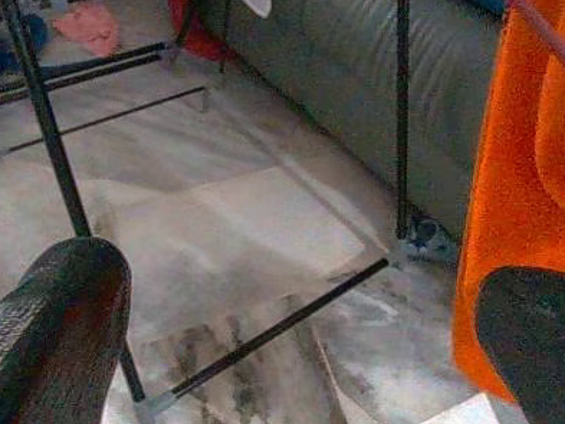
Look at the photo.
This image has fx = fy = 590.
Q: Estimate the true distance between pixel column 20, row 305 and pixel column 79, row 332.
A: 0.008 m.
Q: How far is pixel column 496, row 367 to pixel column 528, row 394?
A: 0.010 m.
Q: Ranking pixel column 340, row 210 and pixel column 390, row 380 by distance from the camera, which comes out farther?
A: Pixel column 340, row 210.
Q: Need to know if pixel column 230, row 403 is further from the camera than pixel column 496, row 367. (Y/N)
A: Y.
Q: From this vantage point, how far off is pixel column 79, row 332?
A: 0.074 m.
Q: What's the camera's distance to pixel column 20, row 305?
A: 0.071 m.
